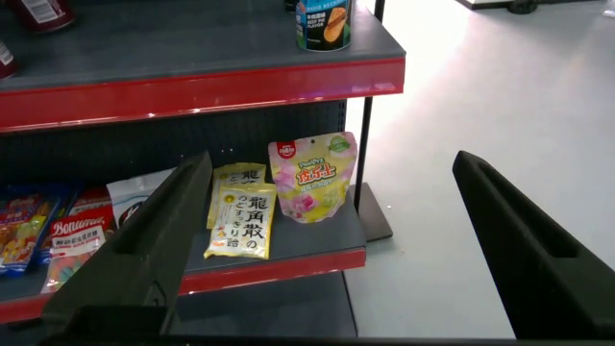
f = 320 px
Euclidean the pink bag @ column 312, row 178–pixel column 208, row 254	266 mm
line length pixel column 330, row 301 to pixel column 424, row 180	783 mm
nearer to lens (pixel column 424, row 180 / pixel column 208, row 254)	pixel column 208, row 254
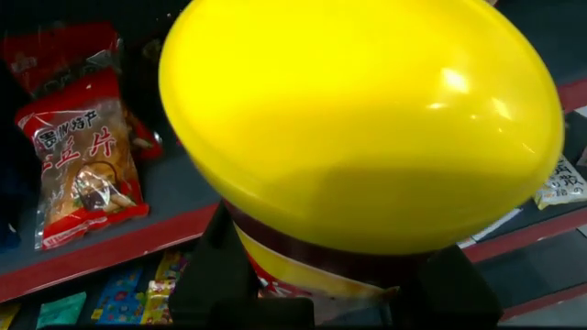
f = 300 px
Euclidean pixel column 104, row 291–pixel column 114, row 292	38 mm
line length pixel column 38, row 105 to pixel column 45, row 222	202 mm
nearer to lens (pixel column 104, row 291 / pixel column 38, row 105)	pixel column 38, row 105
